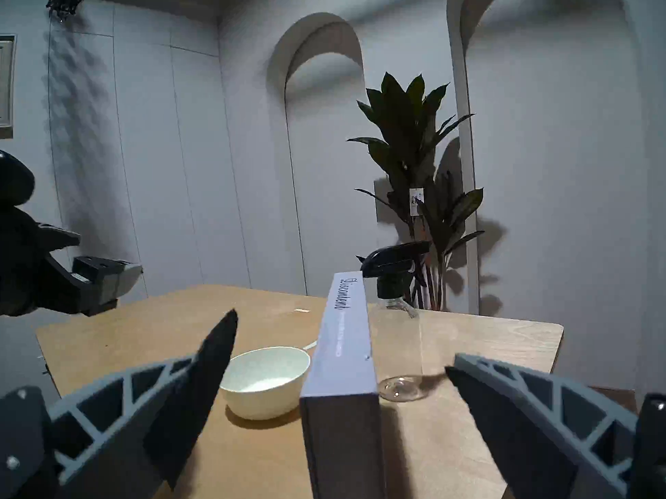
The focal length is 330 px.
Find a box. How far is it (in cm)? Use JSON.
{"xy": [346, 396], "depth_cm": 12.3}
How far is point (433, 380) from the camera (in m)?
0.423
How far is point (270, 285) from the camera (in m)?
2.591
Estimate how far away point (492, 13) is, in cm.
146.8
